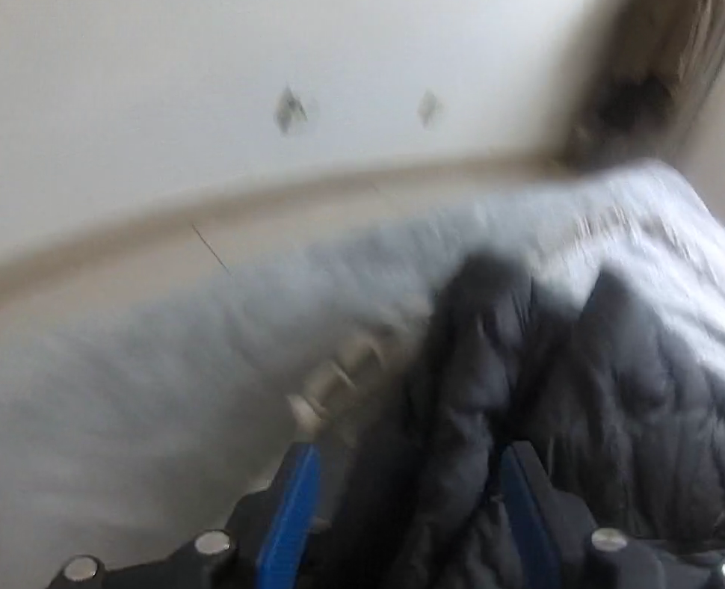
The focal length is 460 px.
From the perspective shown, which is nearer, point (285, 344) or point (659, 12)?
point (285, 344)

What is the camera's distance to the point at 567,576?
2.37 inches

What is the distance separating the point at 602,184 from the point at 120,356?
80.3 cm

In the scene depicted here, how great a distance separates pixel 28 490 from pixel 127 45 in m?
0.803

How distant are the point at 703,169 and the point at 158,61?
8.200 ft

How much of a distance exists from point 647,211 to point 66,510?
0.914 metres

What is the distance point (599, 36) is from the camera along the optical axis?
1.672m

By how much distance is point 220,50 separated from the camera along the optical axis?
2.697 ft

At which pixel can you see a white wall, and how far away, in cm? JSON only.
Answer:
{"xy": [204, 20], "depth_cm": 75.0}

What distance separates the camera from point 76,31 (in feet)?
1.938

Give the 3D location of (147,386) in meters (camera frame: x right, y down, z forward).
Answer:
(-0.122, 0.048, 0.235)

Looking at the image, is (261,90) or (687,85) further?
(687,85)

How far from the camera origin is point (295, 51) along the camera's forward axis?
942mm

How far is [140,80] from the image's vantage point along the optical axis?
2.458 ft

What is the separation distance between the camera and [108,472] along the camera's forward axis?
7.63 inches

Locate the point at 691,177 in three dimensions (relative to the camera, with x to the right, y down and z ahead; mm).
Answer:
(1752, -700, 1981)

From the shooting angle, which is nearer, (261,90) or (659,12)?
(261,90)

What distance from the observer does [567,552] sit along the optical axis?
6.5 centimetres
